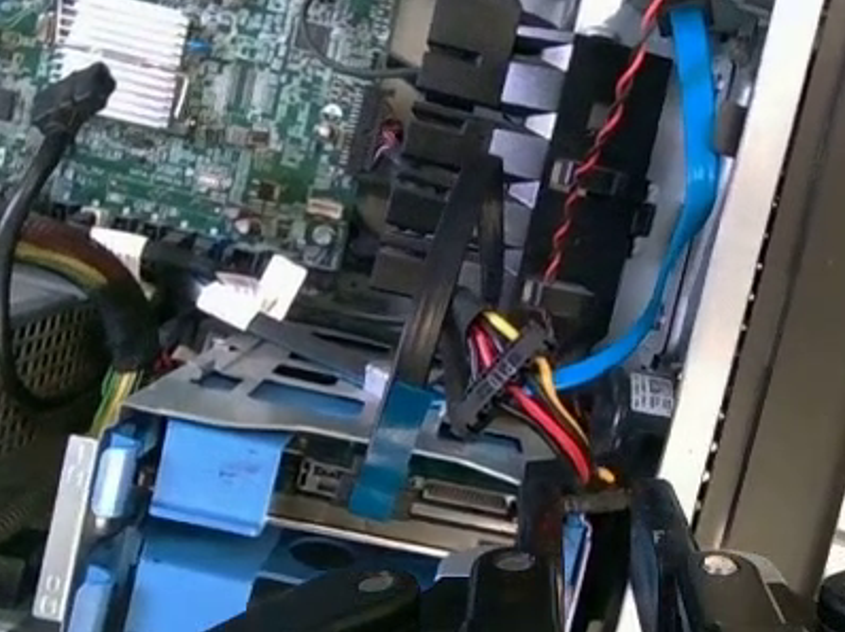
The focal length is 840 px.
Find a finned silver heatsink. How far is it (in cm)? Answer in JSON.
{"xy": [132, 34], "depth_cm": 30.5}
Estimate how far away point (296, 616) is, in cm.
9.5
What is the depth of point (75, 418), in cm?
31.1
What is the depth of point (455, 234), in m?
0.176
